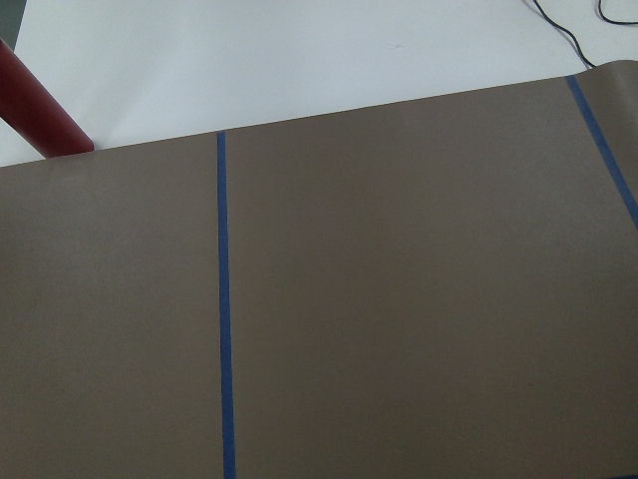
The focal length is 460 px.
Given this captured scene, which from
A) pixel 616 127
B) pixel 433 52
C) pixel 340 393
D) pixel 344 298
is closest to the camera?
pixel 340 393

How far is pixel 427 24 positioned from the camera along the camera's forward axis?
28.30 inches

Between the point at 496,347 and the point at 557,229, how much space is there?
0.13 meters

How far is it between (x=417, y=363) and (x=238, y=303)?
17.4 centimetres

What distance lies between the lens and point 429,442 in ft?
1.24

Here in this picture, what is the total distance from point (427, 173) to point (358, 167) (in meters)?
0.07

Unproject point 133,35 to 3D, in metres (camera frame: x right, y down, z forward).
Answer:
(-0.311, -0.345, 0.772)

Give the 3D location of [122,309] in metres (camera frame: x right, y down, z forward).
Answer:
(-0.193, 0.066, 0.453)

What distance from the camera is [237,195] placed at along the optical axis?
49.8 cm

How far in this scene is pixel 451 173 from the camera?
0.48 meters

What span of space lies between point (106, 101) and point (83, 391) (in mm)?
471

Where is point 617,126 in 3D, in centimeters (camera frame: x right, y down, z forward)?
(31.3, -12.2, 48.5)

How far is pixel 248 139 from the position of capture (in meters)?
0.53

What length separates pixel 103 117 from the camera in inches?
27.52

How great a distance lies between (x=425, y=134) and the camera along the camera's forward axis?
50.7cm

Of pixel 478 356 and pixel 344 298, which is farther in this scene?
pixel 344 298

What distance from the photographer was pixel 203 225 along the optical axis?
485mm

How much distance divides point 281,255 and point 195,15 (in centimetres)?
53.4

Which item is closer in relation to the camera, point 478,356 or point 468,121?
point 478,356

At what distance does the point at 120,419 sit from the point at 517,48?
699 mm

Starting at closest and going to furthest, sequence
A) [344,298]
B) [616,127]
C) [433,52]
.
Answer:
[344,298]
[616,127]
[433,52]

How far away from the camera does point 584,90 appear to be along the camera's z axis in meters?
0.51

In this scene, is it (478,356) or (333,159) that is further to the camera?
(333,159)
